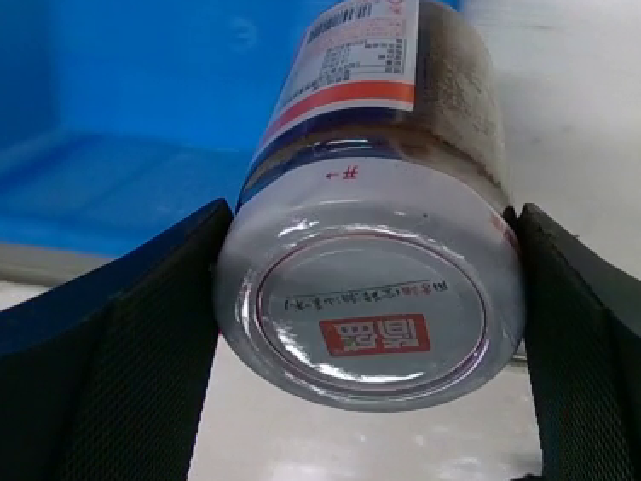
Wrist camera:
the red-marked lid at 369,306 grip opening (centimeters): 6
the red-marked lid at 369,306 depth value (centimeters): 12
